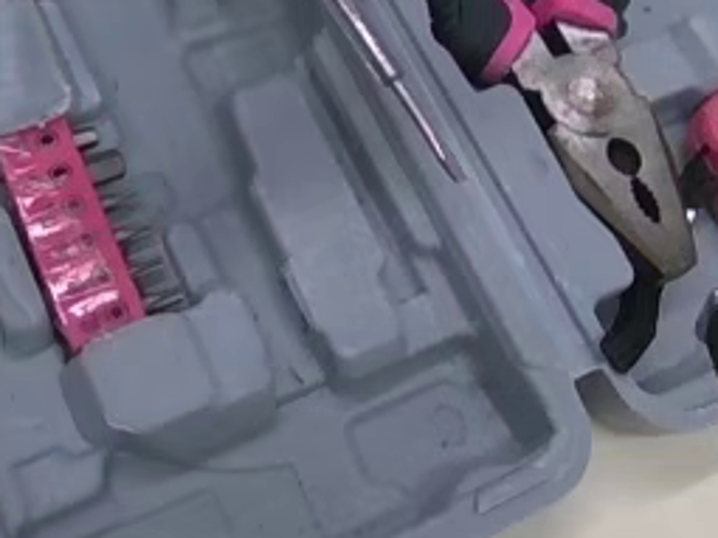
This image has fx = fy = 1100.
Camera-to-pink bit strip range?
21.6 cm
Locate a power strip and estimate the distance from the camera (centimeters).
This image doesn't seem to have a power strip in it.
